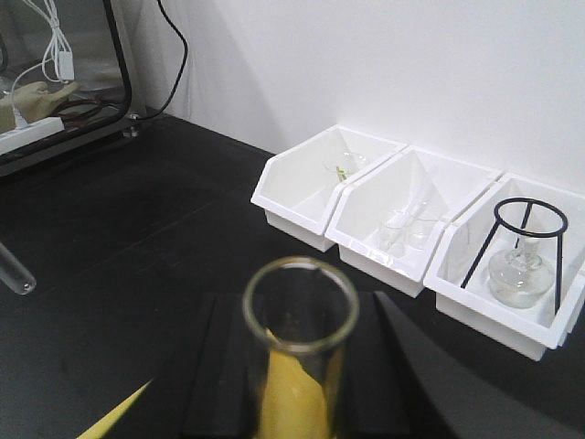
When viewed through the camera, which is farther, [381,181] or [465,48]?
[381,181]

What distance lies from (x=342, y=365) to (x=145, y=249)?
2.335 feet

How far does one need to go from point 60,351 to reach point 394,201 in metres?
0.53

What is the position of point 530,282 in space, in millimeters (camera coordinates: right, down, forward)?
(303, 100, 580)

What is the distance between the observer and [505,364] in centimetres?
53.1

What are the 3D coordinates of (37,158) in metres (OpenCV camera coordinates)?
(-0.539, -0.096, 0.972)

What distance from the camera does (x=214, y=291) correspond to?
0.66m

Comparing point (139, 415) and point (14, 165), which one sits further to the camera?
point (14, 165)

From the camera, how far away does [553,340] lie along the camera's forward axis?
48.0 centimetres

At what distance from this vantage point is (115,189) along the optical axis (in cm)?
92.4

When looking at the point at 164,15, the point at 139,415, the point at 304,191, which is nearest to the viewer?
the point at 139,415

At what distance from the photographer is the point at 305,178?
81.2 centimetres

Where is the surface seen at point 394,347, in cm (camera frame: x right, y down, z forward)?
(2.1, 2.9, 9.3)

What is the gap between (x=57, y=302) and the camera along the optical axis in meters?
0.66

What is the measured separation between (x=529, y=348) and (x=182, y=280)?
1.536 feet

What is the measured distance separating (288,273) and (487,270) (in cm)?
57.2

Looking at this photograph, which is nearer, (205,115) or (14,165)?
(14,165)

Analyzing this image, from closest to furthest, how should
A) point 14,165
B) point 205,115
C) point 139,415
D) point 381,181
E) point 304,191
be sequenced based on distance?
point 139,415 → point 381,181 → point 304,191 → point 14,165 → point 205,115

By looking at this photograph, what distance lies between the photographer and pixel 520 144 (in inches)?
25.51

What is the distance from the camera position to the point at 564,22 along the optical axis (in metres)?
0.55

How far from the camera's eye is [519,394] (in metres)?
0.50

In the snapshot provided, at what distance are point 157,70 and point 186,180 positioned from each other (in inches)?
16.60

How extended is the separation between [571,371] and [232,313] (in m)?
0.55
